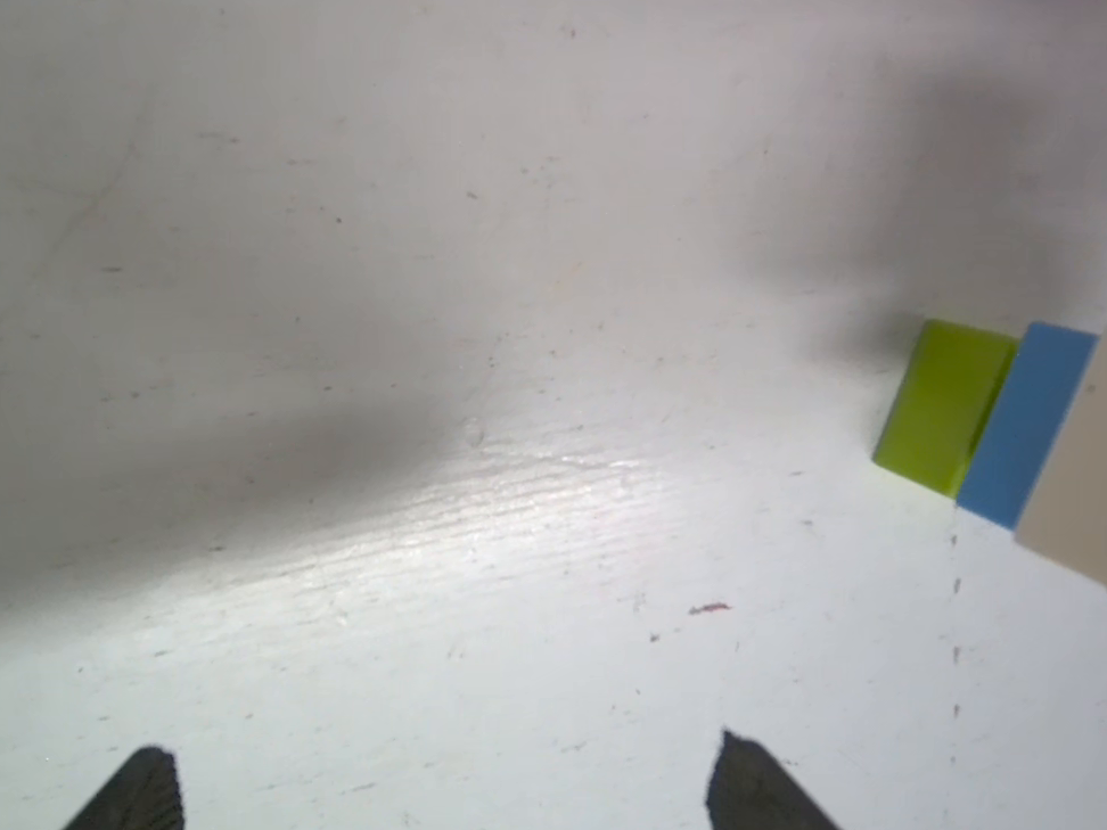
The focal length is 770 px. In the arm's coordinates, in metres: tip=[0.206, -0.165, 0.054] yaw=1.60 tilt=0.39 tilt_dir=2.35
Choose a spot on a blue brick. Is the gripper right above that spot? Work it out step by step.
Blue brick: pixel (1036, 396)
Where the gripper would land: (379, 598)
Offset right in the image ≈ 0.113 m
Offset up in the image ≈ 0.034 m
Image right, in the arm's axes = (cos(yaw), sin(yaw)) = (cos(1.60), sin(1.60)) = (-0.029, 1.000)
Image up, in the arm's axes = (-sin(yaw), cos(yaw)) = (-1.000, -0.029)
Move = offset right × image right + offset up × image up = 0.113 × (-0.029, 1.000) + 0.034 × (-1.000, -0.029) = (-0.037, 0.112) m
Target = tip + move = (0.206, -0.165) + (-0.037, 0.112) = (0.169, -0.053) m
Length of the move = √((-0.037)² + 0.112²) = 0.118 m
Lined up (within 0.02 m)? 0.118 ≥ 0.02, so no
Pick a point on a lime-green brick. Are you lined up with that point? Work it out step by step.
Lime-green brick: pixel (960, 358)
Where the gripper would land: (379, 598)
Offset right in the image ≈ 0.116 m
Offset up in the image ≈ 0.036 m
Image right, in the arm's axes = (cos(yaw), sin(yaw)) = (cos(1.60), sin(1.60)) = (-0.029, 1.000)
Image up, in the arm's axes = (-sin(yaw), cos(yaw)) = (-1.000, -0.029)
Move = offset right × image right + offset up × image up = 0.116 × (-0.029, 1.000) + 0.036 × (-1.000, -0.029) = (-0.039, 0.115) m
Target = tip + move = (0.206, -0.165) + (-0.039, 0.115) = (0.167, -0.050) m
Length of the move = √((-0.039)² + 0.115²) = 0.121 m
Lined up (within 0.02 m)? 0.121 ≥ 0.02, so no
